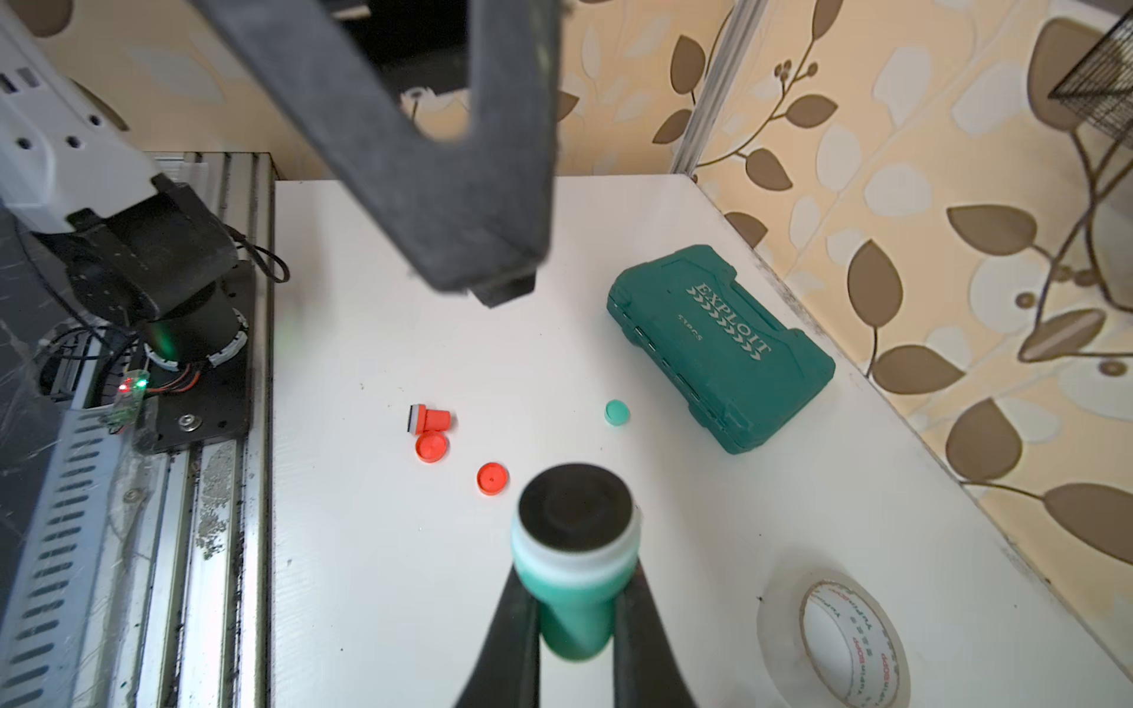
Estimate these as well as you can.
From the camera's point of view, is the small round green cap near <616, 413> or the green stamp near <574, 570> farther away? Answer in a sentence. The small round green cap sits farther back.
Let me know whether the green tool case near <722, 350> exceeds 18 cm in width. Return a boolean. True
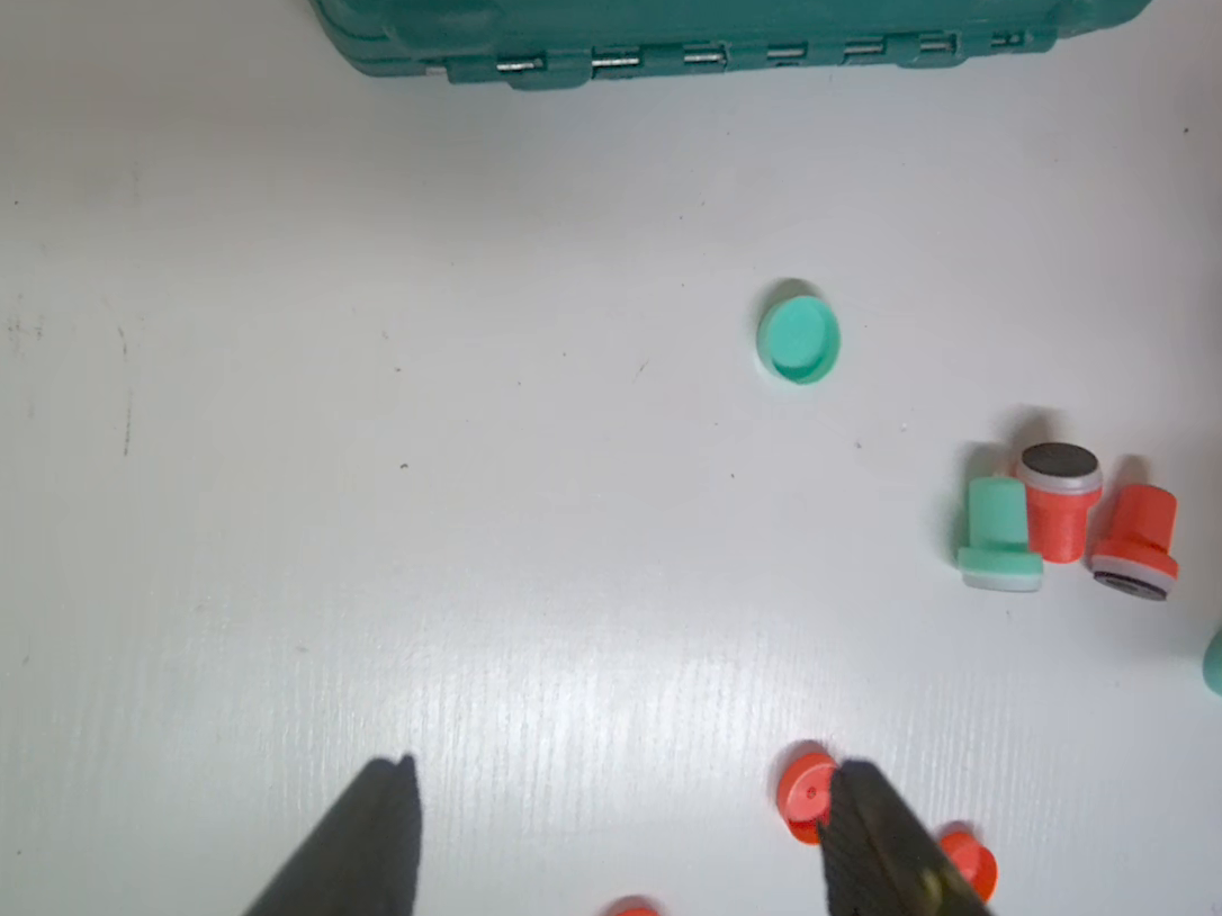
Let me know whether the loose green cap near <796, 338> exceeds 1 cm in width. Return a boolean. True
